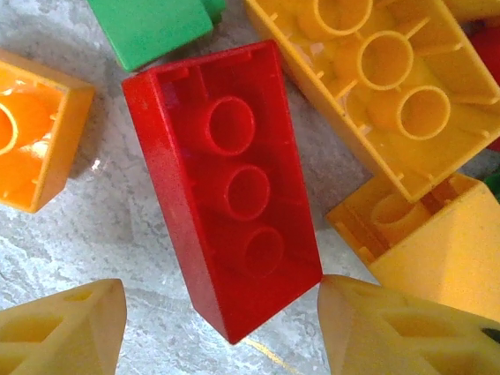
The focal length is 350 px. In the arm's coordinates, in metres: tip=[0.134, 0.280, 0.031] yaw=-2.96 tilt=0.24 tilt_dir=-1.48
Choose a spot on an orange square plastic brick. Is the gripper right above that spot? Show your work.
Orange square plastic brick: pixel (2, 133)
Going straight down, the gripper lands at: (221, 261)
Offset right in the picture: about -0.055 m
Offset up in the picture: about 0.045 m
Picture right, in the arm's axes = (cos(yaw), sin(yaw)) = (cos(-2.96), sin(-2.96)) = (-0.984, -0.181)
Picture up, in the arm's axes = (-sin(yaw), cos(yaw)) = (0.181, -0.984)
Move = offset right * picture right + offset up * picture up = -0.055 * (-0.984, -0.181) + 0.045 * (0.181, -0.984) = (0.062, -0.034) m
Target = tip + move = (0.134, 0.280) + (0.062, -0.034) = (0.196, 0.246) m
Length of the move = sqrt(0.062^2 + (-0.034)^2) = 0.071 m
Lined up (within 0.02 m)? 0.071 >= 0.02, so no
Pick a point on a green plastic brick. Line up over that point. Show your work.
Green plastic brick: pixel (147, 0)
Going straight down, the gripper lands at: (221, 261)
Offset right in the picture: about -0.013 m
Offset up in the picture: about 0.071 m
Picture right, in the arm's axes = (cos(yaw), sin(yaw)) = (cos(-2.96), sin(-2.96)) = (-0.984, -0.181)
Picture up, in the arm's axes = (-sin(yaw), cos(yaw)) = (0.181, -0.984)
Move = offset right * picture right + offset up * picture up = -0.013 * (-0.984, -0.181) + 0.071 * (0.181, -0.984) = (0.026, -0.068) m
Target = tip + move = (0.134, 0.280) + (0.026, -0.068) = (0.160, 0.212) m
Length of the move = sqrt(0.026^2 + (-0.068)^2) = 0.073 m
Lined up already (within 0.02 m)? 0.073 >= 0.02, so no
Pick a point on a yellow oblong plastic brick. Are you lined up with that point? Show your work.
Yellow oblong plastic brick: pixel (367, 57)
Going straight down, the gripper lands at: (221, 261)
Offset right in the picture: about 0.037 m
Offset up in the picture: about 0.060 m
Picture right, in the arm's axes = (cos(yaw), sin(yaw)) = (cos(-2.96), sin(-2.96)) = (-0.984, -0.181)
Picture up, in the arm's axes = (-sin(yaw), cos(yaw)) = (0.181, -0.984)
Move = offset right * picture right + offset up * picture up = 0.037 * (-0.984, -0.181) + 0.060 * (0.181, -0.984) = (-0.026, -0.066) m
Target = tip + move = (0.134, 0.280) + (-0.026, -0.066) = (0.108, 0.214) m
Length of the move = sqrt((-0.026)^2 + (-0.066)^2) = 0.071 m
Lined up (within 0.02 m)? 0.071 >= 0.02, so no
